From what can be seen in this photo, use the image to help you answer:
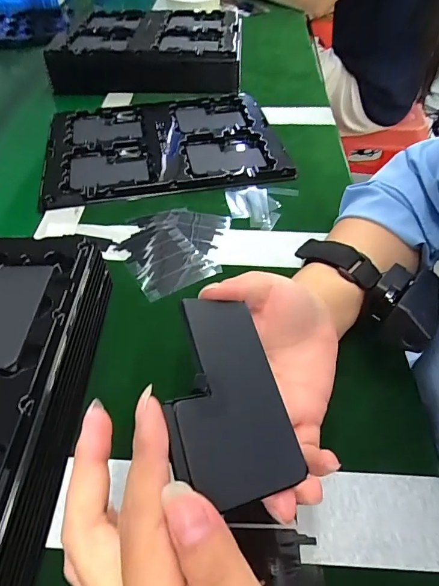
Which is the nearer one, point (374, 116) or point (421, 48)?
point (421, 48)

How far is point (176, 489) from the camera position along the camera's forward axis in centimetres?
13.6

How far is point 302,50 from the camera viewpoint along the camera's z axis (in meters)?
0.775

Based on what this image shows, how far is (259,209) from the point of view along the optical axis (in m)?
0.441

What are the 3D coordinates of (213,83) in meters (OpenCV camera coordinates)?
(-0.009, -0.320, 0.626)

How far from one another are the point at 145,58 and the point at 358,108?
0.735m

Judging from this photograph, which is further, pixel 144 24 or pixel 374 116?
pixel 374 116

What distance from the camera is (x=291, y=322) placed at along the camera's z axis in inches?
9.88

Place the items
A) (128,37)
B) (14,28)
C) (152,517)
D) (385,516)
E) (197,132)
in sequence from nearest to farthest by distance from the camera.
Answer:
(152,517), (385,516), (197,132), (128,37), (14,28)

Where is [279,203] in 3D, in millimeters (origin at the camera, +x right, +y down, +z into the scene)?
(65, -98, 447)

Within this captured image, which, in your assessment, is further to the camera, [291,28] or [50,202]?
[291,28]

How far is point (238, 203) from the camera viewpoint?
45.0 centimetres

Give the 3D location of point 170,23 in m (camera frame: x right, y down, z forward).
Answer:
(-0.082, -0.451, 0.683)

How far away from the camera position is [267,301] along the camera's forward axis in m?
0.240

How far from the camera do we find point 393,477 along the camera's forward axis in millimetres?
258

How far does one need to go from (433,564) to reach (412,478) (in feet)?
0.148

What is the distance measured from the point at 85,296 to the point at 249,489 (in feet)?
0.677

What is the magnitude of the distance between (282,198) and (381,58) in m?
0.823

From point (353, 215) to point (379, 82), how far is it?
93.6cm

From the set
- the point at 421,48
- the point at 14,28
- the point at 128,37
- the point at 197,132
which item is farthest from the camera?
the point at 421,48

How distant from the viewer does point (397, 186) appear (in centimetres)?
34.1

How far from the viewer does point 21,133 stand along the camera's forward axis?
2.235ft

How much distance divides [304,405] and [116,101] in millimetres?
598
